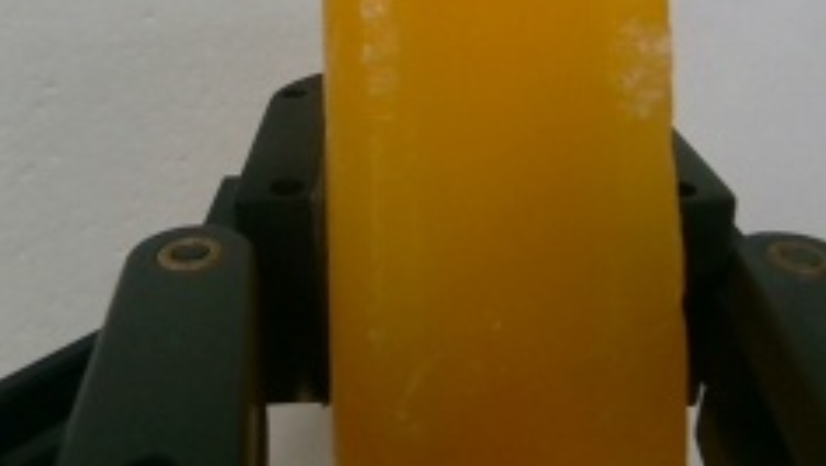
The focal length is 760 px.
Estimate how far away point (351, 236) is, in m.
0.07
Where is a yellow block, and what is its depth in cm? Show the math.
Pixel: (509, 334)
Edge pixels: (326, 163), (669, 152)
Size in the image = sqrt((669 - 326)^2 + (163 - 152)^2) = 343 px
True size: about 3.4 cm
Distance = focal length * true size / size in the image = 760 * 3.4 / 343 = 7.5 cm
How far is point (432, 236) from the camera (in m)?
0.07
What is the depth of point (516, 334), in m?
0.07
